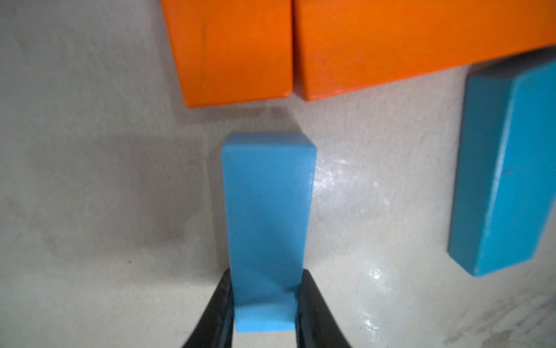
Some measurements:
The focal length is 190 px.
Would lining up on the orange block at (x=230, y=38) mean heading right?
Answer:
no
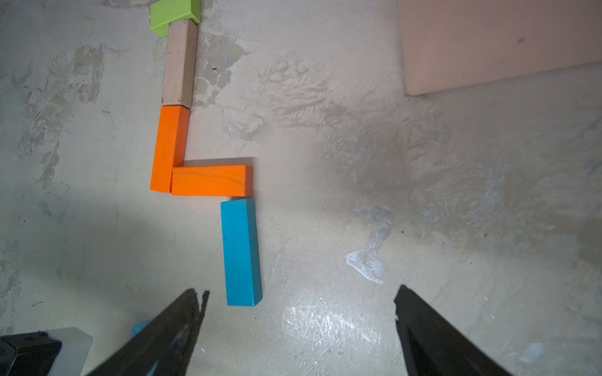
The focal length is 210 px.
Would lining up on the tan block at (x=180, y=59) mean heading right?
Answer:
no
